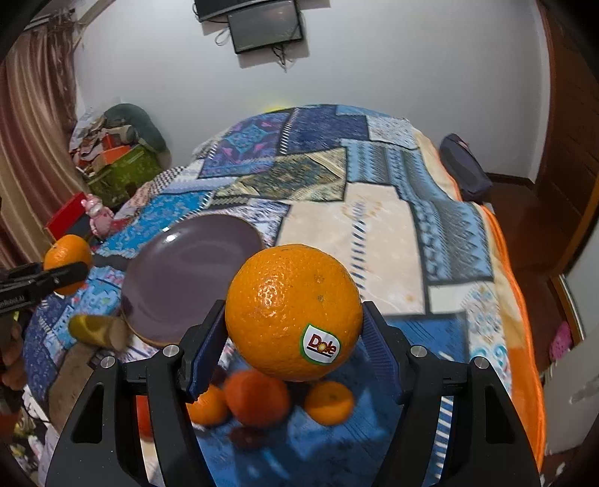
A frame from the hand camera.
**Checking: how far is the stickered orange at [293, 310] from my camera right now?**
Its depth is about 4 in.

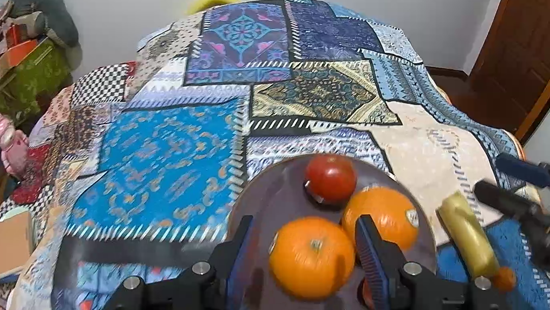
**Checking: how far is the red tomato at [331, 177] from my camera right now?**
Its depth is about 9 in.

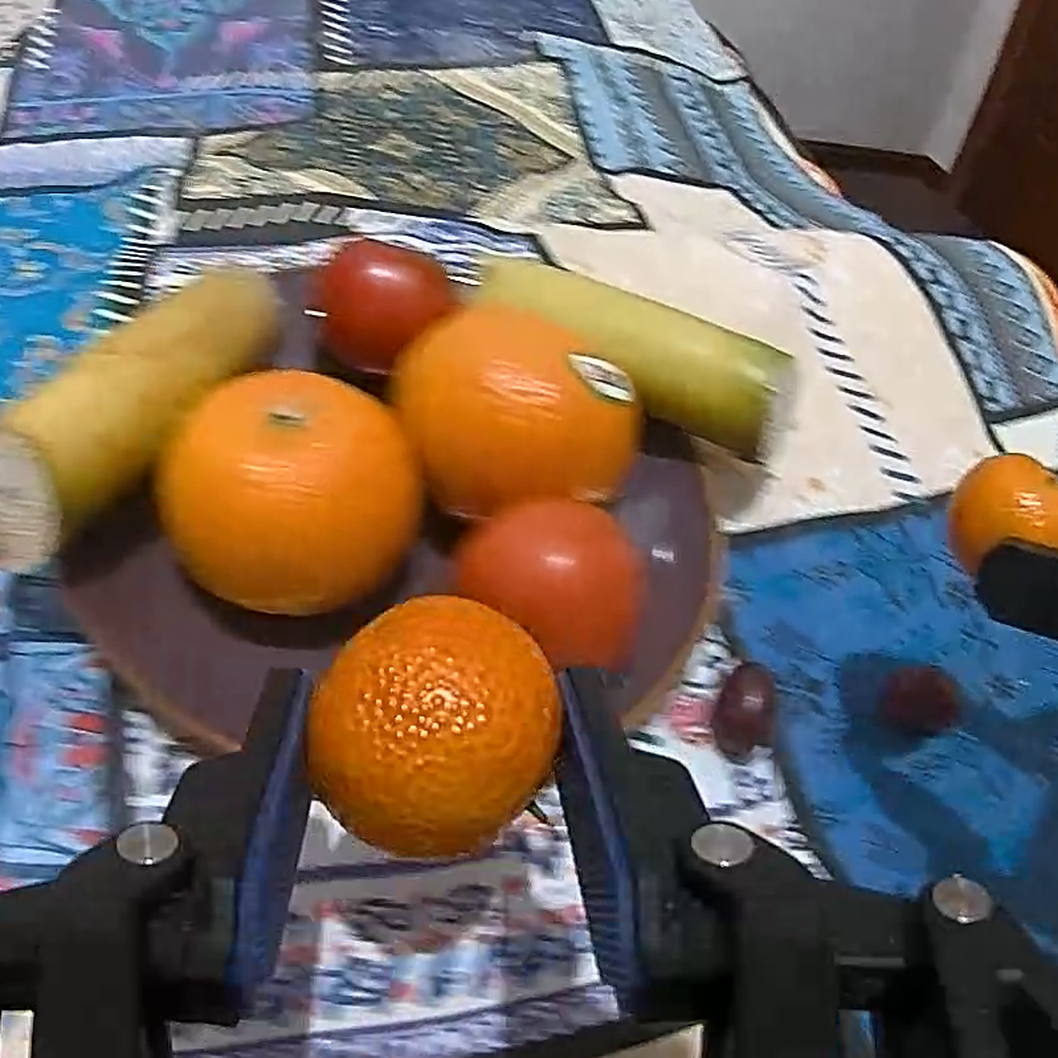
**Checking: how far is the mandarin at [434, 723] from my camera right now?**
Its depth is about 4 in.

